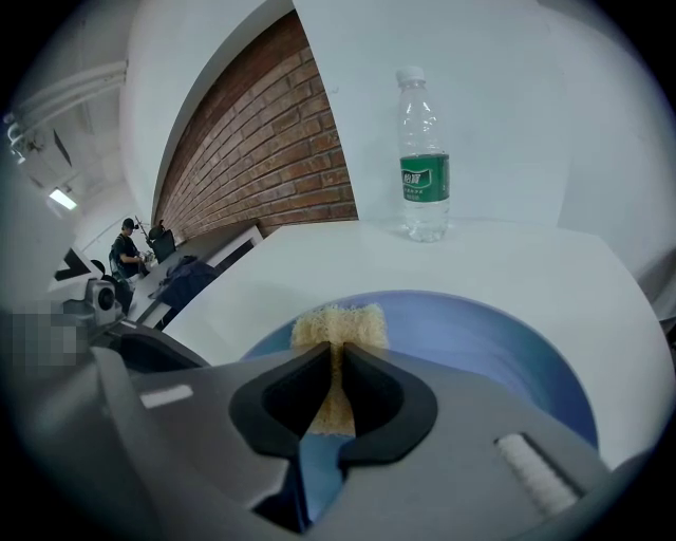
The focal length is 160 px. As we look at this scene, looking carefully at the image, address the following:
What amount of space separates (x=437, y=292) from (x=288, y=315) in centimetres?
17.1

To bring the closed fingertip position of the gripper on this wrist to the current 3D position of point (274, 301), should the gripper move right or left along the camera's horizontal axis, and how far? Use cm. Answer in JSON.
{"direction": "left", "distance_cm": 8.0}

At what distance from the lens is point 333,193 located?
532 millimetres

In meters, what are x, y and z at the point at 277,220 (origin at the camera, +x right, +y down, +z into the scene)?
(-0.286, -0.205, 0.724)

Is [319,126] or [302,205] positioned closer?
[319,126]

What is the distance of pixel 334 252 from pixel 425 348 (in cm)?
19.9

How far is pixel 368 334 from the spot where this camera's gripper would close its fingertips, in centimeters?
3.1

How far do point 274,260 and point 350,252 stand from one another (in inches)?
6.11

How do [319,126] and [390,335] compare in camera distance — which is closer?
[390,335]

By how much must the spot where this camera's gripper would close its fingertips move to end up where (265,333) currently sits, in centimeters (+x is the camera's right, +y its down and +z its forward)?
(-7.6, 2.9, 6.2)

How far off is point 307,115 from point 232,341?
1.965 ft

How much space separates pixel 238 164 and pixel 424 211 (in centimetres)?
80.8

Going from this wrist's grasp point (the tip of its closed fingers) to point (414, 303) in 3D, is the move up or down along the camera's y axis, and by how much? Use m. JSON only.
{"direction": "up", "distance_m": 0.021}

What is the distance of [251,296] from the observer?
0.23 m

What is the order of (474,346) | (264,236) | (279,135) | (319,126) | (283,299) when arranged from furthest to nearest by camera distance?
(264,236) > (279,135) > (319,126) > (283,299) > (474,346)

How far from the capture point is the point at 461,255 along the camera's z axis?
0.18 m

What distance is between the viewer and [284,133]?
44.9cm

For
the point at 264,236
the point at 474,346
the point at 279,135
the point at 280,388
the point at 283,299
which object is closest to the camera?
the point at 280,388

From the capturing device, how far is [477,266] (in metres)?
0.16

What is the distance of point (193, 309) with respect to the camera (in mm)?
242

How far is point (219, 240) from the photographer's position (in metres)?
0.69

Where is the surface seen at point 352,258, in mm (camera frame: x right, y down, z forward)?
(23, -7, 241)

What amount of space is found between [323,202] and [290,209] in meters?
0.17

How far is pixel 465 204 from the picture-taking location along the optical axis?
0.22 m

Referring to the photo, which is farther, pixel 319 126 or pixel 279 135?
pixel 279 135

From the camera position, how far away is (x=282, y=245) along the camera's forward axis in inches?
13.75

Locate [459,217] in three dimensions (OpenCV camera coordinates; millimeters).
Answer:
(220, -82, 238)
